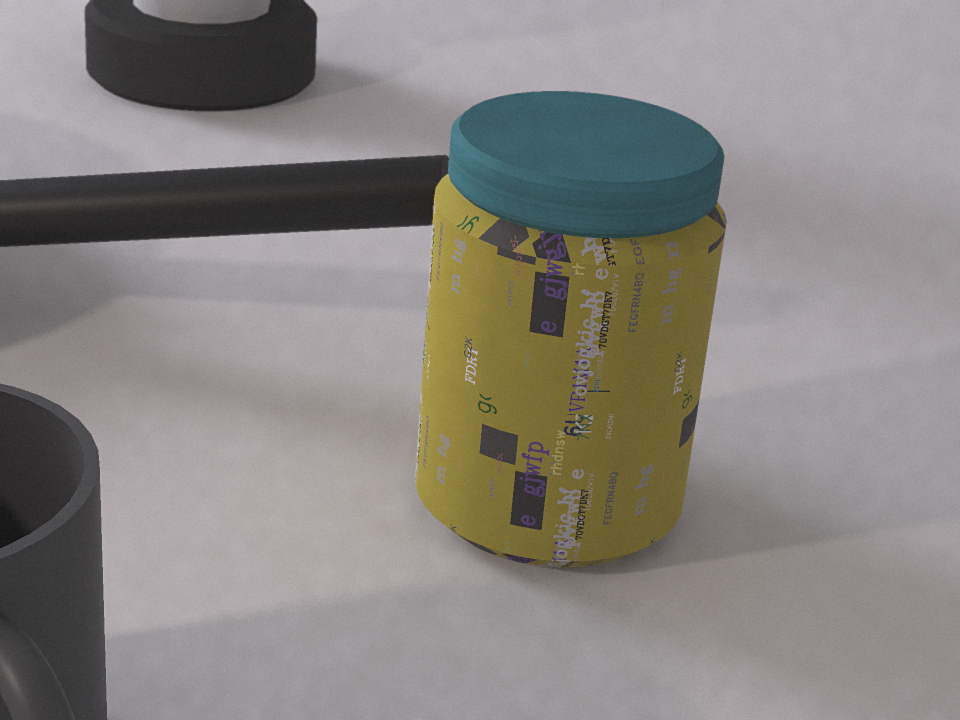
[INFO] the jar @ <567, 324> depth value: 430 mm
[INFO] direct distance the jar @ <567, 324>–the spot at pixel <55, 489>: 132 mm
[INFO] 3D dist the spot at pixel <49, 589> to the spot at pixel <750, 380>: 305 mm
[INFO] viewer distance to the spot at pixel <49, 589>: 331 mm
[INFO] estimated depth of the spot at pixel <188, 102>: 766 mm
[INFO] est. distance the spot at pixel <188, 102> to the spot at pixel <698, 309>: 384 mm
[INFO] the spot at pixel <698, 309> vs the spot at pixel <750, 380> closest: the spot at pixel <698, 309>
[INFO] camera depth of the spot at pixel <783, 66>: 901 mm
